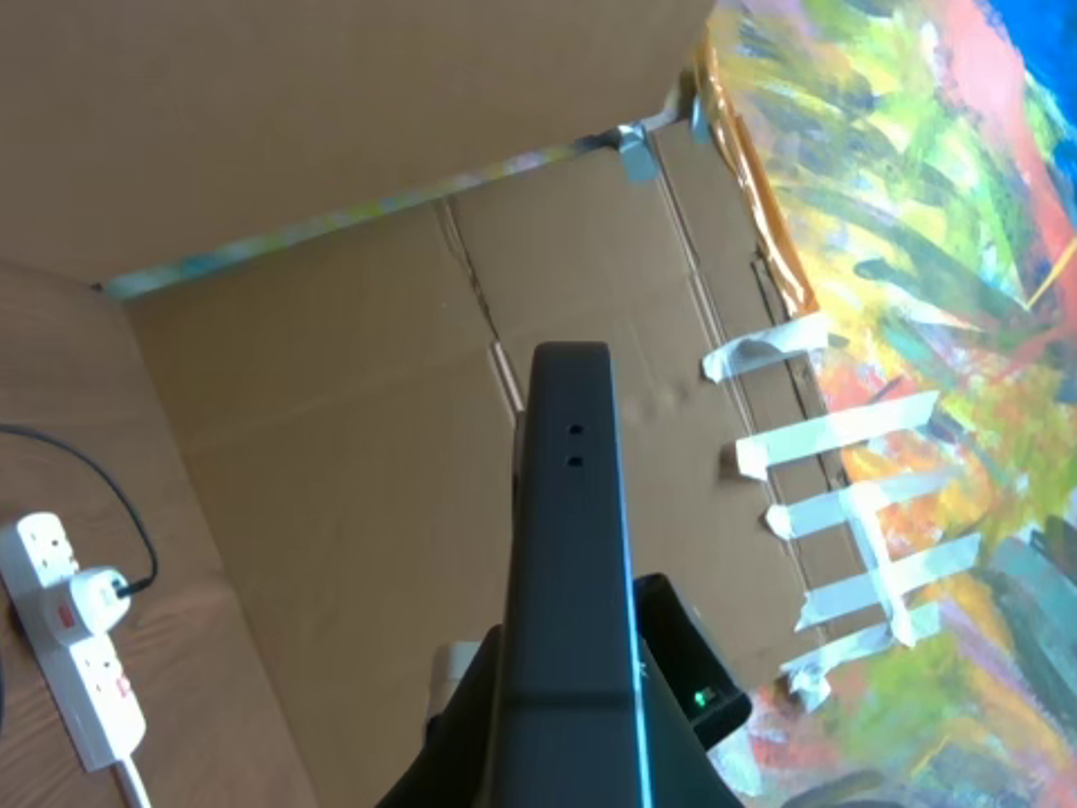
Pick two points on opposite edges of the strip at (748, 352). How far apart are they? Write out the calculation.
Actual size ~ 19.1 cm
Edges: (702, 368), (826, 328)
Apparent size = sqrt((826 - 702)**2 + (368 - 328)**2) = 130 px
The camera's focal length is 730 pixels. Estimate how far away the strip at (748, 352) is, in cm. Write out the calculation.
Depth = focal length * actual size / apparent size = 730 * 19.1 / 130 = 107.3 cm
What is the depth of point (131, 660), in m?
0.670
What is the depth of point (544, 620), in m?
0.075
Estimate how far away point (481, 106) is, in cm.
77.9
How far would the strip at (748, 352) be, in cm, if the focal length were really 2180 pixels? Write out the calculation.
Depth = focal length * actual size / apparent size = 2180 * 19.1 / 130 = 320.3 cm
